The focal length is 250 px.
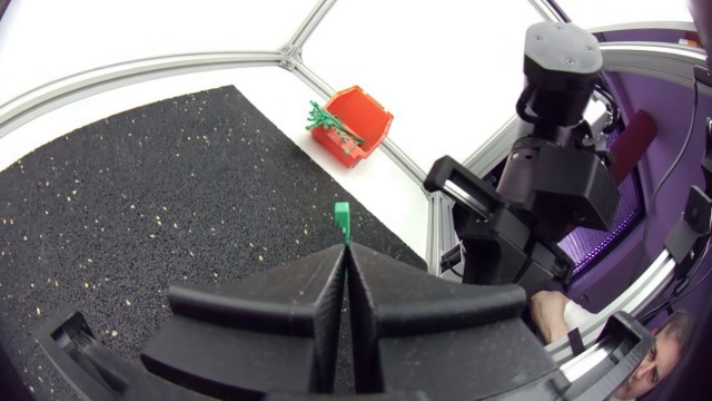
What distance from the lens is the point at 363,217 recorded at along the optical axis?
480mm

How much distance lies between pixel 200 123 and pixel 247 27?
34.9 cm

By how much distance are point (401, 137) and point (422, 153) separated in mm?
90

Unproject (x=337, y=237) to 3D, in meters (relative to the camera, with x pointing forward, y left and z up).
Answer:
(0.397, 0.013, -0.090)

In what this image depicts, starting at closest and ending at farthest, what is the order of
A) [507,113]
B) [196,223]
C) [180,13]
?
[196,223] → [180,13] → [507,113]

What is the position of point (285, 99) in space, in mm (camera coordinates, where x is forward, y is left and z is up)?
(624, 158, 215)

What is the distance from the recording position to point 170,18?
0.314 meters

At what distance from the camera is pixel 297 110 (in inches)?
24.63

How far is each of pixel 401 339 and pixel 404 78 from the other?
808mm

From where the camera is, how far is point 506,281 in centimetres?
12.7

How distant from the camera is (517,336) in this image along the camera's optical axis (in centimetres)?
3.1

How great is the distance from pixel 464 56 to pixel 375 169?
457 millimetres

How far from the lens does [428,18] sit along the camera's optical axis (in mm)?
631

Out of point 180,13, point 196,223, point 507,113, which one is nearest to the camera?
point 196,223

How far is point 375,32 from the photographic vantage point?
70.2 centimetres

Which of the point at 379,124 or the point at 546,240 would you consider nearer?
the point at 546,240

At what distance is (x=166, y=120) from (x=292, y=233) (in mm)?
263

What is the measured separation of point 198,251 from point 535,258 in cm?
30.9

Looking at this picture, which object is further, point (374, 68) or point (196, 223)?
point (374, 68)

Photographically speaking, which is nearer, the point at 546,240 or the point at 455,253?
the point at 546,240

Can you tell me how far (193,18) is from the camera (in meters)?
0.363

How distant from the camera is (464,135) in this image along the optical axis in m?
0.753

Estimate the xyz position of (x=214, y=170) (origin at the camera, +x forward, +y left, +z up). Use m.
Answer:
(0.322, 0.185, 0.015)
